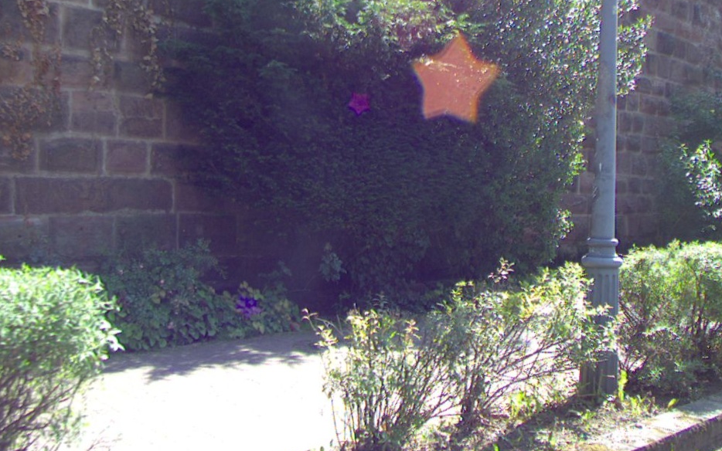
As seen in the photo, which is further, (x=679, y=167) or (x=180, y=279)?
(x=679, y=167)

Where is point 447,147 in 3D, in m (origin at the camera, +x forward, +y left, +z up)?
(8.76, -0.96, 0.85)

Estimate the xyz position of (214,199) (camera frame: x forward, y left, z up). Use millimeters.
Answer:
(8264, 1601, 269)

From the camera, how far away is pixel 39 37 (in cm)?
702

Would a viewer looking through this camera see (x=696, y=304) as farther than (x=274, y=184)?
No

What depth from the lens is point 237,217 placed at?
875 centimetres

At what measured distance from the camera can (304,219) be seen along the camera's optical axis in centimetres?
849

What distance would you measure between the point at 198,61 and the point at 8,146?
2.02m

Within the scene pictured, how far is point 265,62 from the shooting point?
7.50m

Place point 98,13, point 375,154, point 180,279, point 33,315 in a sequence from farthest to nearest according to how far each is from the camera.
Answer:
1. point 375,154
2. point 98,13
3. point 180,279
4. point 33,315

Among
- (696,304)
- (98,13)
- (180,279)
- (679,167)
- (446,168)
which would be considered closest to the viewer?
(696,304)

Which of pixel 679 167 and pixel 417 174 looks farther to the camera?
pixel 679 167

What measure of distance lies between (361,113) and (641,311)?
12.4 ft

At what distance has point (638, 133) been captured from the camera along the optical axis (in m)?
15.8

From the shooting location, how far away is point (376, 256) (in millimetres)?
8498

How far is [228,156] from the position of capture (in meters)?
7.87

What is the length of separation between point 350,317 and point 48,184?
133 inches

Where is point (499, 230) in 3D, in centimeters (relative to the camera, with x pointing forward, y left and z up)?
(973, -170, -6)

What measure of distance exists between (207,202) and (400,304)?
2.44 meters

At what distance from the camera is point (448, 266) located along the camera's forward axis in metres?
11.6

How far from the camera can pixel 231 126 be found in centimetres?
801

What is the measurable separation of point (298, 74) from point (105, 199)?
2.31 metres

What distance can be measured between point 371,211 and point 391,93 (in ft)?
4.25
